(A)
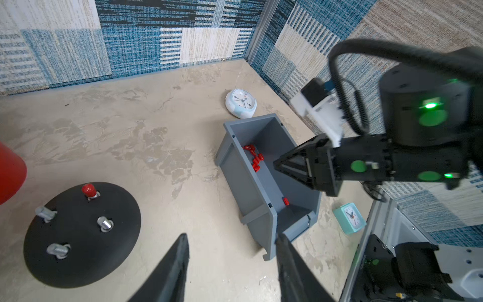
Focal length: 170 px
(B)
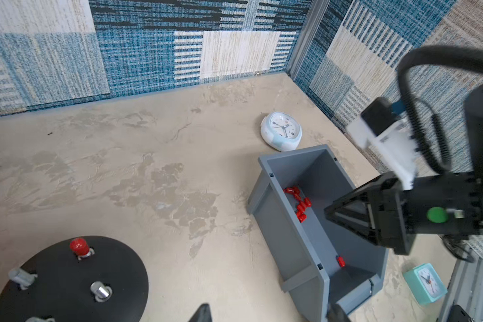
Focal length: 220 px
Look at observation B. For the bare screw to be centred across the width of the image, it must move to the right.
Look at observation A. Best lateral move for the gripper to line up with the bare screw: left.
